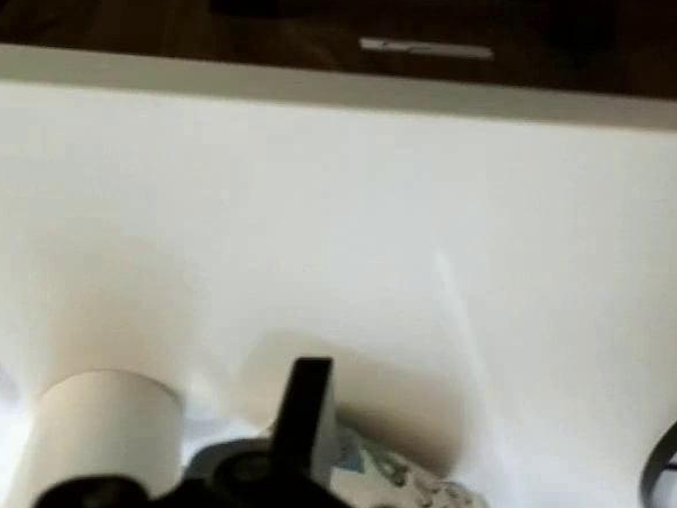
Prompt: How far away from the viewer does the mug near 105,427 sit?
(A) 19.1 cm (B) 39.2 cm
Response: B

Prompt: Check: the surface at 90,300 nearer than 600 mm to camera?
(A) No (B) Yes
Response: B

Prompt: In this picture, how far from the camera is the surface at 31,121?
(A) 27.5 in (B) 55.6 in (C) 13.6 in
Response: C

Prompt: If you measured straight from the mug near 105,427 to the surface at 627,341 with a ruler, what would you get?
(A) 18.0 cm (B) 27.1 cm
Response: B

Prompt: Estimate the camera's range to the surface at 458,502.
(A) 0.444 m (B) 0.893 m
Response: A

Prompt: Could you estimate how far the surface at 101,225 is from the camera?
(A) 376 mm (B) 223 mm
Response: A

